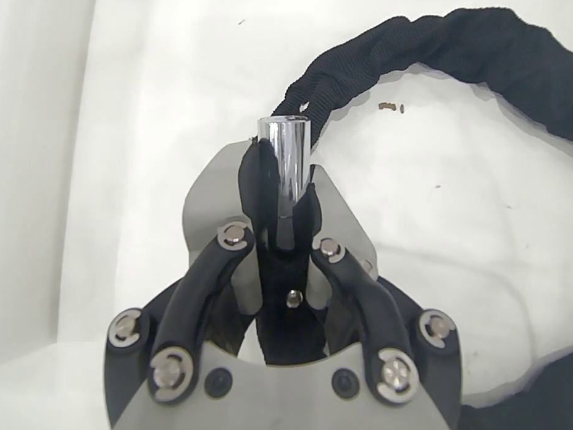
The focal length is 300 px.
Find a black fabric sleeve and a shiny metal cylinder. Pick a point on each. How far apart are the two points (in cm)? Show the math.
Black fabric sleeve: at (557, 90), depth ≈ 11.8 cm
Shiny metal cylinder: at (285, 158), depth ≈ 10.1 cm
Gap across the image ≈ 11.8 cm
Depth gap = 11.8 − 10.1 = 1.7 cm
Straight-line distance = √(gap across the image² + depth gap²) = √(11.8² + 1.7²) = 11.9 cm
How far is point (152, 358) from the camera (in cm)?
6.1
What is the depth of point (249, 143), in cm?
10.5
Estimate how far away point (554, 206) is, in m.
0.12
